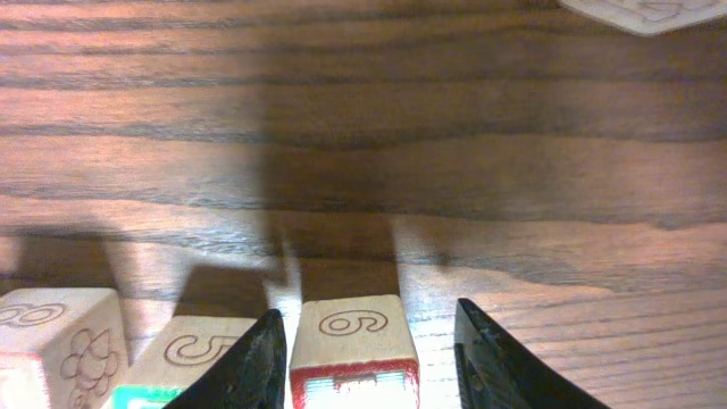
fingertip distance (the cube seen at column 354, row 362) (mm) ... 12
